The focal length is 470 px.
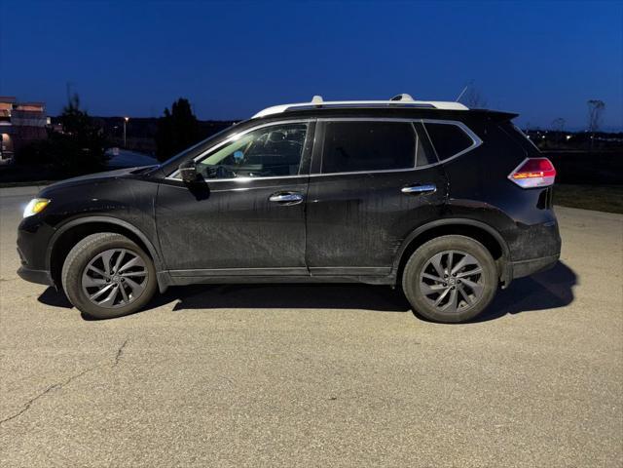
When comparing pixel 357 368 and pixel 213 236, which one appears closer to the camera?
pixel 357 368

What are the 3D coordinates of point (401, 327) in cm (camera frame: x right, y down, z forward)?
(80, 83, 422)

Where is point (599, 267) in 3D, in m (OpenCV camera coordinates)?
(3.81, 0.44, 6.28)

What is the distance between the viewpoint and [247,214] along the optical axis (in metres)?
4.12

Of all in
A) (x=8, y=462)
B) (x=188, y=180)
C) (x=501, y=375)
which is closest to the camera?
(x=8, y=462)

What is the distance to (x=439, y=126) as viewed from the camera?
4.25m

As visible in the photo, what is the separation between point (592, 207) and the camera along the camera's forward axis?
1211 centimetres

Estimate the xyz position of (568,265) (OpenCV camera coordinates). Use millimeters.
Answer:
(3444, 423, 6344)

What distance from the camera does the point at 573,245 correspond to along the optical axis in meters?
7.57

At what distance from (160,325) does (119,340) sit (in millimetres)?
399

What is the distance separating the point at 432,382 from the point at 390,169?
1824mm

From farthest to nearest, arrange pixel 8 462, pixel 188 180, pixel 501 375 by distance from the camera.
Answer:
pixel 188 180
pixel 501 375
pixel 8 462

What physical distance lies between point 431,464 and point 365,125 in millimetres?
2793

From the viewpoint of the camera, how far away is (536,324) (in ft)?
14.3

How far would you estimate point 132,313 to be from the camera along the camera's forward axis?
4.42m

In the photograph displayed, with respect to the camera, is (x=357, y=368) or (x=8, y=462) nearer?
(x=8, y=462)

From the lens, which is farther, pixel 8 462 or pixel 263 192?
pixel 263 192

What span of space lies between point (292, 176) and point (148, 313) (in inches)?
74.4

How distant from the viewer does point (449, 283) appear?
4223 mm

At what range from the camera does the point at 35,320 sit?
4.32 meters

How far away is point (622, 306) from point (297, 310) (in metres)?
3.33

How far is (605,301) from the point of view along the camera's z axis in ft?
16.4

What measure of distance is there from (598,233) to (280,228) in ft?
22.9
